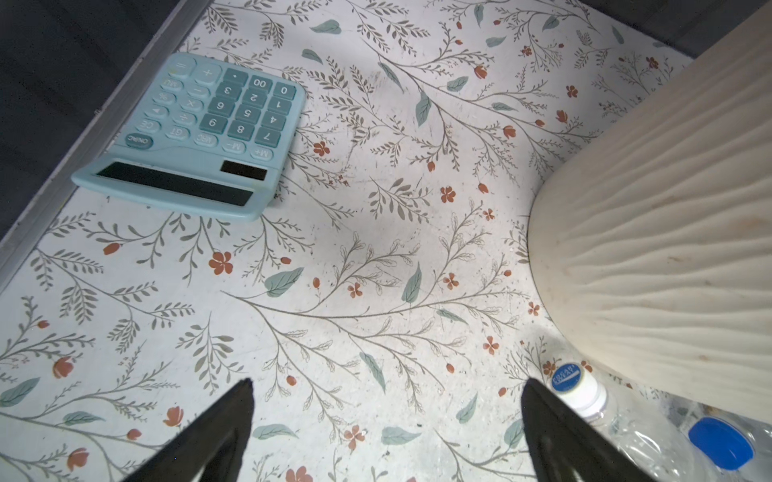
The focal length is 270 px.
If the calculator had been mistakenly moved to exactly where the blue-capped bottle at x=631, y=424 is, which way would it need to go back in the image, left or right?
left
To move the view from the calculator over to the blue-capped bottle at x=631, y=424, should the frame pan right or left?
right
If y increases upward from the bottom of the image, is the y of the blue-capped bottle at x=631, y=424 minus the y of the calculator positive or negative?
negative
